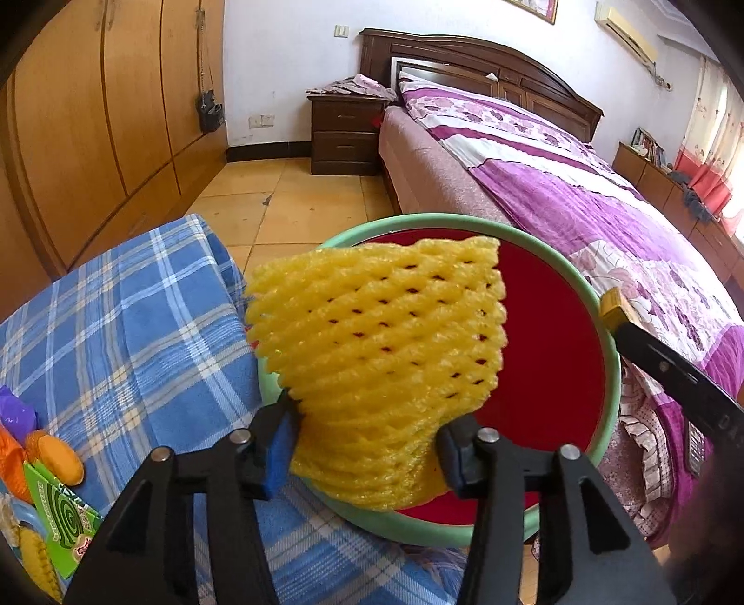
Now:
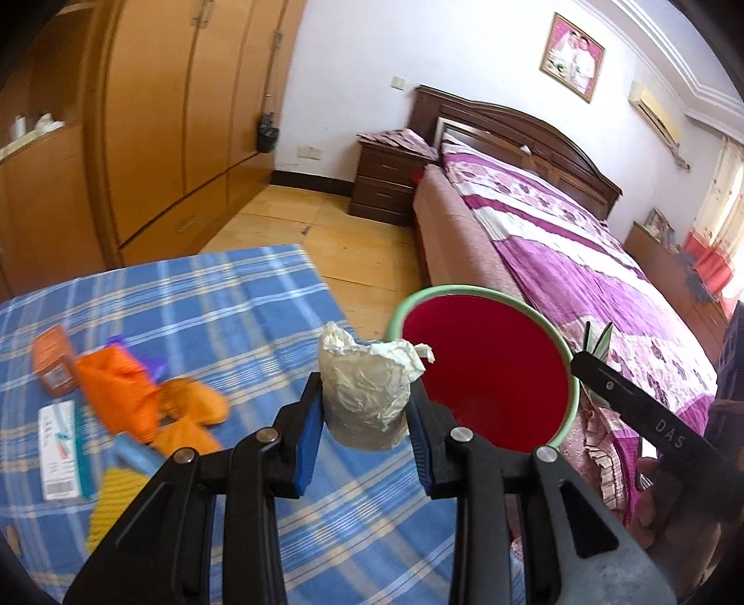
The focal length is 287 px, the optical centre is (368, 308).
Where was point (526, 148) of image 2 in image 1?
[492, 75]
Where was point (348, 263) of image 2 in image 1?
[316, 225]
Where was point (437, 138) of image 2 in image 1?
[393, 79]
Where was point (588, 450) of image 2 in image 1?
[624, 424]
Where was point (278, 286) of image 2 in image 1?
[152, 277]
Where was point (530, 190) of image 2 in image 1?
[504, 116]
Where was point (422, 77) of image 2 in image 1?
[366, 20]
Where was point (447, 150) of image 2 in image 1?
[405, 88]
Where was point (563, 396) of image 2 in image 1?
[595, 373]
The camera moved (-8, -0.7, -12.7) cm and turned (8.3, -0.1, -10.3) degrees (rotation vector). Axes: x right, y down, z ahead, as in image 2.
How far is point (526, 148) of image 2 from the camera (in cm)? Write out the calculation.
Match in image 1: (492, 75)
Lens distortion: too large to triangulate
Estimated depth ≈ 166.7 cm
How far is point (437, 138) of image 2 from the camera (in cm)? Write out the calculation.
Match in image 1: (393, 79)
Lens distortion: too large to triangulate
Estimated depth ≈ 165.2 cm
